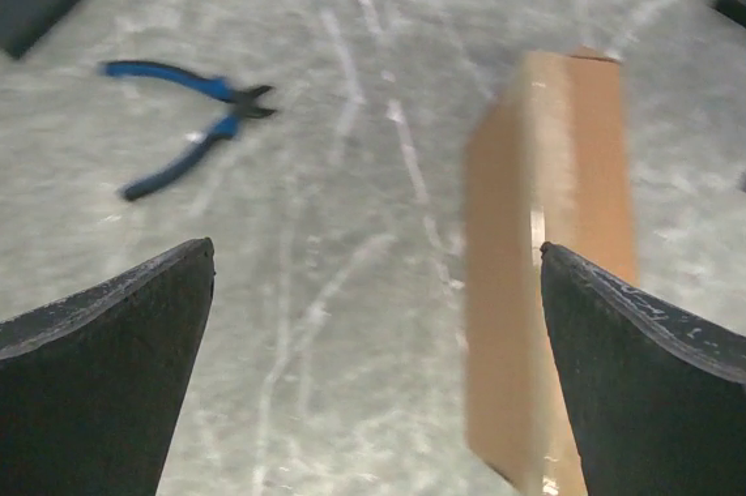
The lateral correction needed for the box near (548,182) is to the right.
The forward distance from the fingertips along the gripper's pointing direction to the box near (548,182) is 12.8 cm.
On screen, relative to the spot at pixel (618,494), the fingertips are higher.
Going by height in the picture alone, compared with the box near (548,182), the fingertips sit lower.
